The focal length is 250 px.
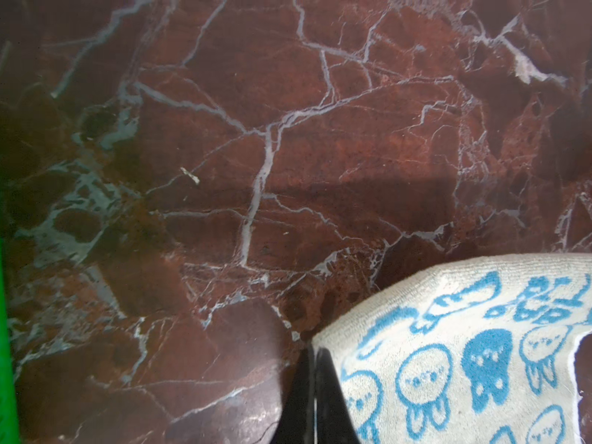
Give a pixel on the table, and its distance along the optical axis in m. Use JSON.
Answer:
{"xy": [421, 192], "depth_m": 0.181}

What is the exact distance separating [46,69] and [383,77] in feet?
0.633

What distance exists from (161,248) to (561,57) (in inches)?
14.17

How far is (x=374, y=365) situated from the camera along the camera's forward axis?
165 mm

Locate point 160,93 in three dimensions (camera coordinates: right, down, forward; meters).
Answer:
(-0.075, -0.068, 0.146)

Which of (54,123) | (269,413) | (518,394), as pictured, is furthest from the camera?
(518,394)

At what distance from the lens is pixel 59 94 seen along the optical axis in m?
0.138

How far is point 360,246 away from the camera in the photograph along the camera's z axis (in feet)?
0.562

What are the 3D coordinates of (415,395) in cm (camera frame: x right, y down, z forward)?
(8.6, 11.6, 17.3)

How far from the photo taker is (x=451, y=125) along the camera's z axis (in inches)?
7.28

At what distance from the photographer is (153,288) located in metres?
0.147

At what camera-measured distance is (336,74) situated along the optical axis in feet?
0.545

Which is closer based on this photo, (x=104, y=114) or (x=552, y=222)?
(x=104, y=114)

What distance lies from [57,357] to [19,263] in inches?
1.88

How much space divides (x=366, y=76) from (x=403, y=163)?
0.062 meters

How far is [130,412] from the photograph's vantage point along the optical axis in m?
0.146

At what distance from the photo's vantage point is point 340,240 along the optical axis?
16.9 cm

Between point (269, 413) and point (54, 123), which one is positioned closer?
point (54, 123)
